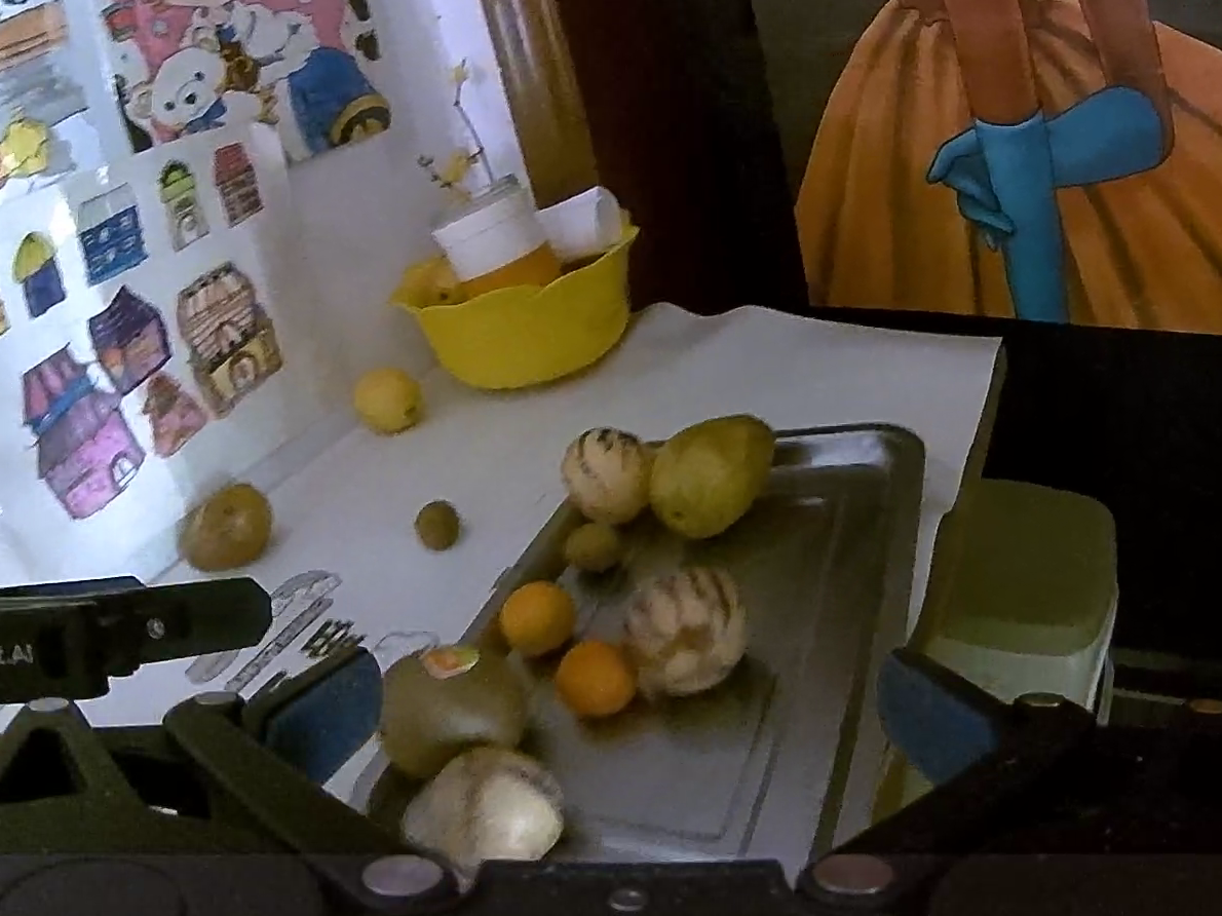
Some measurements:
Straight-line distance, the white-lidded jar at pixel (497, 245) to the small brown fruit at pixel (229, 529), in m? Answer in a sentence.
That's roughly 0.294 m.
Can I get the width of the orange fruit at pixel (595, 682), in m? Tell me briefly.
Best guess: 0.033 m.
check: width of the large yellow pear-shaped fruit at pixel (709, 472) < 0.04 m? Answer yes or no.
no
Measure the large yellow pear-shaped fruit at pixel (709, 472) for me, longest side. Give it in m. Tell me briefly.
Somewhere around 0.073 m.
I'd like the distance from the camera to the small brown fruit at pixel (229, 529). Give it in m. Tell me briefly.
Roughly 0.470 m from the viewpoint.
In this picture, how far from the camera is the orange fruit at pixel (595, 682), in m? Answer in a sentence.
It's roughly 0.307 m from the lens.
